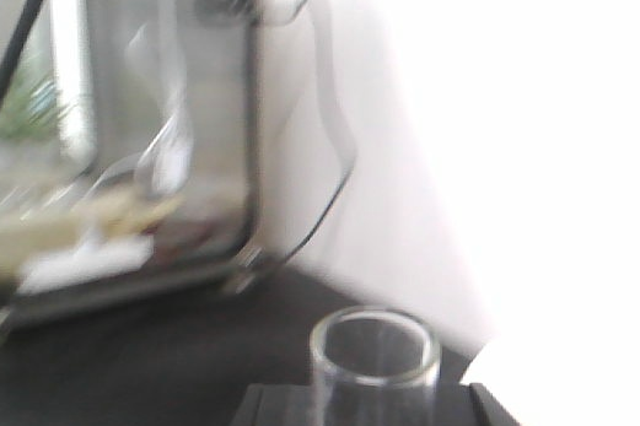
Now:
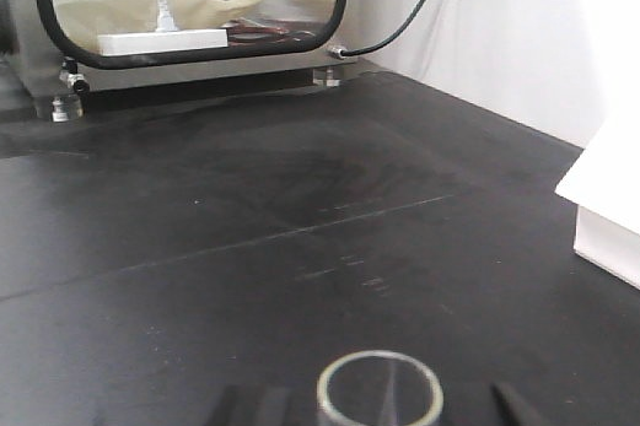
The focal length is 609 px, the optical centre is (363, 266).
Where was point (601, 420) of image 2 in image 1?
out of view
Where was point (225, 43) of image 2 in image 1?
[145, 256]
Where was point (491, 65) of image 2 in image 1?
[391, 264]
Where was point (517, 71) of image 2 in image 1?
[413, 272]
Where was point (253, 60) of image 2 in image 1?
[176, 271]
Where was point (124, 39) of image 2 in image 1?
[51, 264]
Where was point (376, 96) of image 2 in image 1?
[291, 291]
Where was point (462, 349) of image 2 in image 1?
out of view
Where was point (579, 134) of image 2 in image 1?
[470, 329]
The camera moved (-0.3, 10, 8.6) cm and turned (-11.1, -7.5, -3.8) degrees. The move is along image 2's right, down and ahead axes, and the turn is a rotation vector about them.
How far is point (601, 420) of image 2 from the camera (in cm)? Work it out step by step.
Same point in image 1: out of view, so can't triangulate
Depth ≈ 37.6 cm
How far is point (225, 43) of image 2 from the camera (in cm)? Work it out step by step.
Same point in image 1: (145, 256)
Lens distortion: small
Corrected for the turn = (145, 256) rotated by (11.1, 7.5, 3.8) degrees = (232, 127)
Disparity in y = 127 - 43 = 84 px
Pixels from centre = 127 - 266 = -139 px
Depth = (focal length * move down - pixels from centre * move ahead) / disparity = (609 * 10 - (-139) * 8.6) / 84 = (6090 - (-1195.4)) / 84 = 7285.4 / 84 = 86.7 cm
